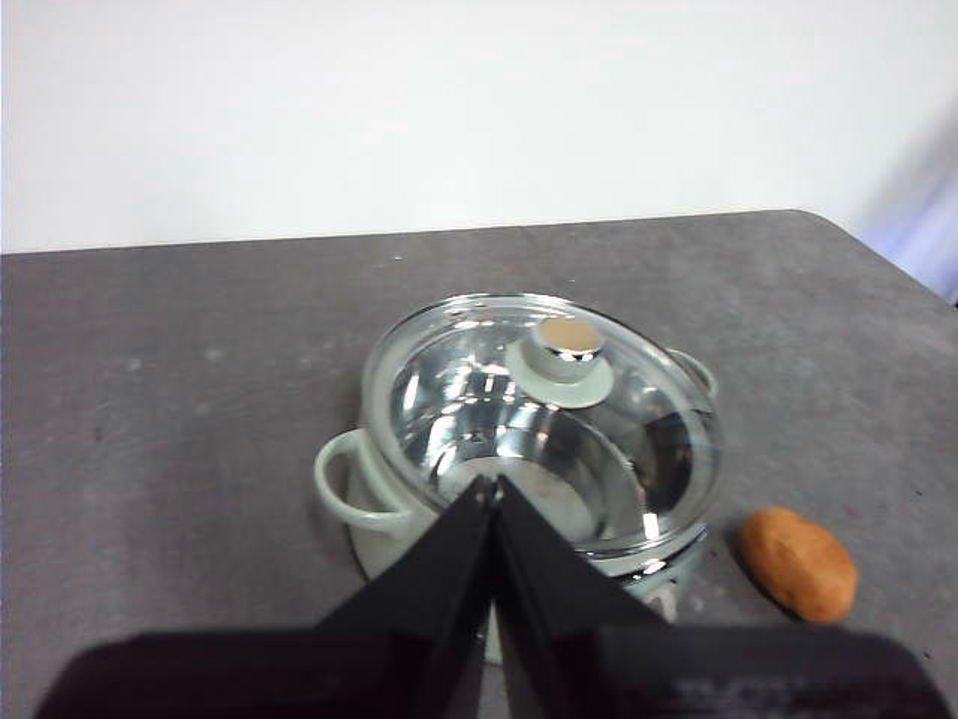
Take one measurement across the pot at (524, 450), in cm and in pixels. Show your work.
Physical size ≈ 23.1 cm
Edges: (359, 426), (718, 463)
Size in pixels = √((718 - 359)² + (463 - 426)²) = 361 px
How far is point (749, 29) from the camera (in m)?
0.885
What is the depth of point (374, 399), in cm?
41.9
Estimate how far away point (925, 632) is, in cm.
52.6
